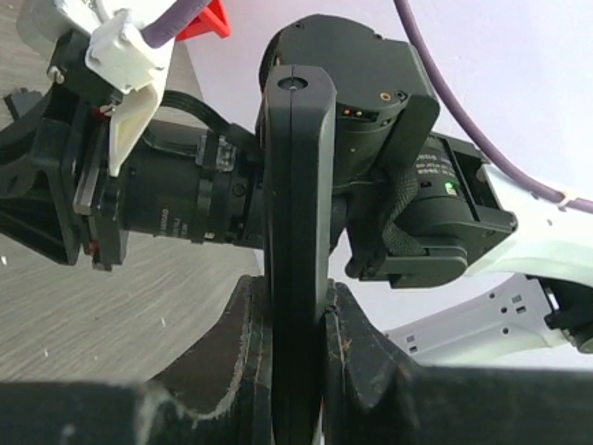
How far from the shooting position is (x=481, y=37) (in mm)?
786

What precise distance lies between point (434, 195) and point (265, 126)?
189 millimetres

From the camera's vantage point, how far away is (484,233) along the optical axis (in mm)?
280

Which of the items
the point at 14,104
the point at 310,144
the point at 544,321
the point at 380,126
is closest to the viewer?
the point at 310,144

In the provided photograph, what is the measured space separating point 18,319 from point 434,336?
34.4 cm

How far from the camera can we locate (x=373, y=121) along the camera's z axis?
0.204m

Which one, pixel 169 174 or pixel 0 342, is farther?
pixel 0 342

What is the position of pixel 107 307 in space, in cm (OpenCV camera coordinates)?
(-14.2, 6.4, 40.8)

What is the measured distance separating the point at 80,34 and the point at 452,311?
41.3 centimetres

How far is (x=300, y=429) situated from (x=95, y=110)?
160 millimetres

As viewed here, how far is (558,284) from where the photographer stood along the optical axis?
445 mm

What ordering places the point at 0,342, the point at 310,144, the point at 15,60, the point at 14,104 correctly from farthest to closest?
the point at 15,60, the point at 14,104, the point at 0,342, the point at 310,144

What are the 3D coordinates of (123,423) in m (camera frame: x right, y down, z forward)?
(-0.011, 0.012, 0.033)

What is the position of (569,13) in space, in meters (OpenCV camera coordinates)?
(0.396, -0.304, 0.765)

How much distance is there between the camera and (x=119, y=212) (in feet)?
0.791

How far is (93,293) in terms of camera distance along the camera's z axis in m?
0.396

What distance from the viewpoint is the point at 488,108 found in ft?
2.612

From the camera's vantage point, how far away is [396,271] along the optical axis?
273 mm

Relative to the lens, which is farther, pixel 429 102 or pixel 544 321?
pixel 544 321

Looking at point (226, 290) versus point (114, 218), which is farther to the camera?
point (226, 290)

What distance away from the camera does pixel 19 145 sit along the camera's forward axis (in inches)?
10.14

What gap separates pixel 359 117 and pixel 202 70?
692mm

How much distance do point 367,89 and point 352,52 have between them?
0.062 feet
